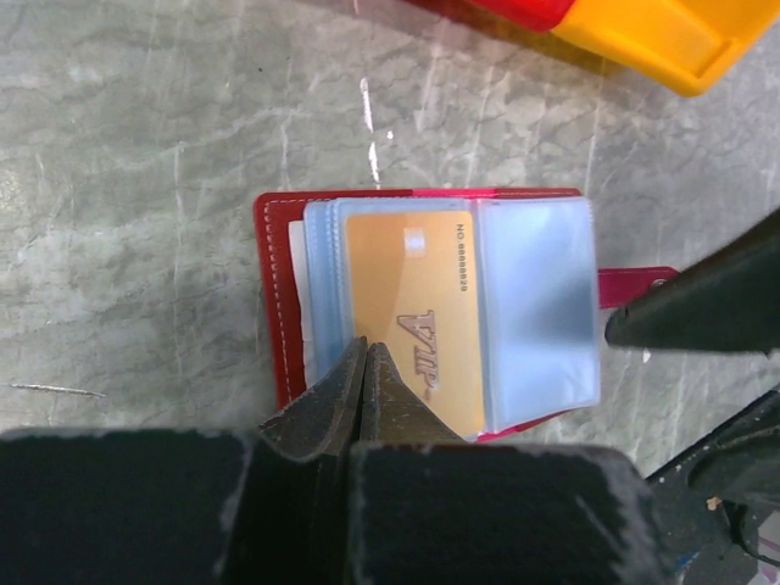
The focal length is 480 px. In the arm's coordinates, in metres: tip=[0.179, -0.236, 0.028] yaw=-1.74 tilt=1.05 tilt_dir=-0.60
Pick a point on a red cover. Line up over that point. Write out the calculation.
Red cover: at (277, 210)
Going straight down, the gripper lands at: (340, 348)
Gap right in the picture ~ -0.026 m
Gap up in the picture ~ 0.043 m
Picture right, in the arm's axes = (cos(yaw), sin(yaw)) = (cos(-1.74), sin(-1.74)) = (-0.168, -0.986)
Picture up, in the arm's axes = (-sin(yaw), cos(yaw)) = (0.986, -0.168)
Move = gap right * picture right + gap up * picture up = -0.026 * (-0.168, -0.986) + 0.043 * (0.986, -0.168) = (0.047, 0.018) m
Goal = tip + move = (0.179, -0.236) + (0.047, 0.018) = (0.226, -0.218) m
Length of the move = sqrt(0.047**2 + 0.018**2) = 0.050 m
Already lined up (within 0.02 m)? 0.050 >= 0.02, so no
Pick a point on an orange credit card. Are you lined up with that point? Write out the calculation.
Orange credit card: at (412, 261)
Going straight down, the gripper lands at: (340, 348)
Gap right in the picture ~ 0.019 m
Gap up in the picture ~ 0.031 m
Picture right, in the arm's axes = (cos(yaw), sin(yaw)) = (cos(-1.74), sin(-1.74)) = (-0.168, -0.986)
Picture up, in the arm's axes = (-sin(yaw), cos(yaw)) = (0.986, -0.168)
Move = gap right * picture right + gap up * picture up = 0.019 * (-0.168, -0.986) + 0.031 * (0.986, -0.168) = (0.027, -0.024) m
Goal = tip + move = (0.179, -0.236) + (0.027, -0.024) = (0.206, -0.260) m
Length of the move = sqrt(0.027**2 + (-0.024)**2) = 0.036 m
Lined up (within 0.02 m)? 0.036 >= 0.02, so no
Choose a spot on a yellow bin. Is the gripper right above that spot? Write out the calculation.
Yellow bin: at (684, 43)
Going straight down, the gripper lands at: (340, 348)
Gap right in the picture ~ 0.146 m
Gap up in the picture ~ 0.133 m
Picture right, in the arm's axes = (cos(yaw), sin(yaw)) = (cos(-1.74), sin(-1.74)) = (-0.168, -0.986)
Picture up, in the arm's axes = (-sin(yaw), cos(yaw)) = (0.986, -0.168)
Move = gap right * picture right + gap up * picture up = 0.146 * (-0.168, -0.986) + 0.133 * (0.986, -0.168) = (0.107, -0.166) m
Goal = tip + move = (0.179, -0.236) + (0.107, -0.166) = (0.286, -0.402) m
Length of the move = sqrt(0.107**2 + (-0.166)**2) = 0.197 m
Lined up (within 0.02 m)? 0.197 >= 0.02, so no
